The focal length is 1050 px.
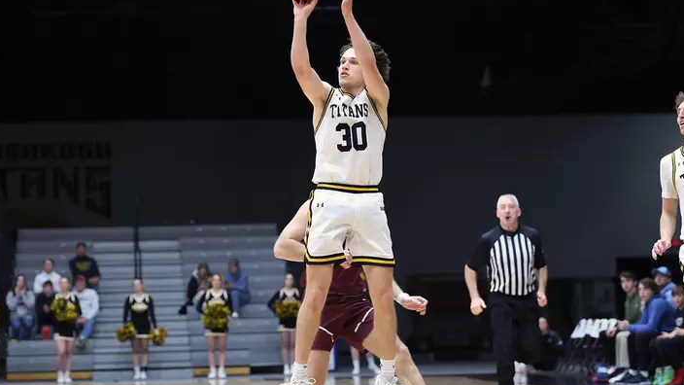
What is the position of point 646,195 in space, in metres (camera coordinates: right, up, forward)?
(7.50, -0.08, 25.88)

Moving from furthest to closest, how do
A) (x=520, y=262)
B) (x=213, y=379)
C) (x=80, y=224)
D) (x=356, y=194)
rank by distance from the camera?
(x=80, y=224) > (x=213, y=379) > (x=520, y=262) > (x=356, y=194)

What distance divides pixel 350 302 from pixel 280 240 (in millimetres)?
605

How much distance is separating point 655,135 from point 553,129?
8.14 ft

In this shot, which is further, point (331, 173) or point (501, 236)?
point (501, 236)

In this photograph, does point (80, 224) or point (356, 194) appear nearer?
point (356, 194)

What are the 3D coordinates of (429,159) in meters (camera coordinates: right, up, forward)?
(2.17, 0.80, 25.97)

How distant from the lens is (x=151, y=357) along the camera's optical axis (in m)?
19.6

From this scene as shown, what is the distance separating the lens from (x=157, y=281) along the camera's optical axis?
2265cm

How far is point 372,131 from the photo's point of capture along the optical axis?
5373 mm

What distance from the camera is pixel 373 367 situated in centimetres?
1674

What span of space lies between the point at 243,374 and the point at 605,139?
11841 millimetres

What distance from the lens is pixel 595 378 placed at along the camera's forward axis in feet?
45.1

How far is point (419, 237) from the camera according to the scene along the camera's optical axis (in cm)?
2557

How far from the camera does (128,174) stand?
25.7m

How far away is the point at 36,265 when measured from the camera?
2254cm

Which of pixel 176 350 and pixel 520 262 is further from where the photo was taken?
pixel 176 350

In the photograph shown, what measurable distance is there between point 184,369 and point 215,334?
2145mm

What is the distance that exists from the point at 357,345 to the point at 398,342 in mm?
239

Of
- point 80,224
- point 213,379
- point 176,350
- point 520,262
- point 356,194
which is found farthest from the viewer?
point 80,224

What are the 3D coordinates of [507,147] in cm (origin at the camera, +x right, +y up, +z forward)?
(411, 112, 2614)

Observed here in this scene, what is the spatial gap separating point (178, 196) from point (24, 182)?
365 centimetres

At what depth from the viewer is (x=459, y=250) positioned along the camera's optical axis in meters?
25.6
